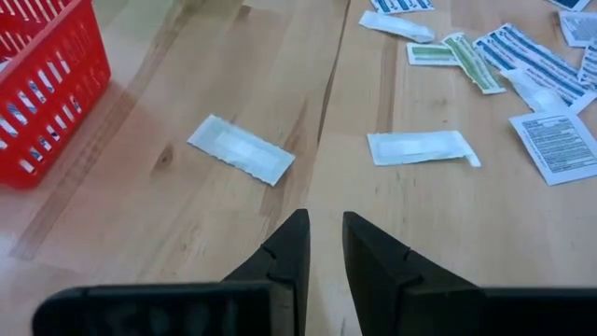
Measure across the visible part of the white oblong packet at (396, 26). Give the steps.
Physical size: about 6.1 cm
Endpoints: (362, 16), (434, 37)
Size in the image = sqrt((434 - 362)^2 + (37 - 16)^2) = 75 px
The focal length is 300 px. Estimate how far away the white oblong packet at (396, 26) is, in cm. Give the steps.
Distance from the camera = focal length * physical size / size in the image = 300 * 6.1 / 75 = 24.4 cm
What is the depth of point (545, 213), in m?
0.167
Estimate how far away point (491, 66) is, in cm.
22.6
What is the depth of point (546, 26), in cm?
25.8
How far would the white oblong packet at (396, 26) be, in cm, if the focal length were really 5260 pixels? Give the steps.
Distance from the camera = focal length * physical size / size in the image = 5260 * 6.1 / 75 = 427.8 cm
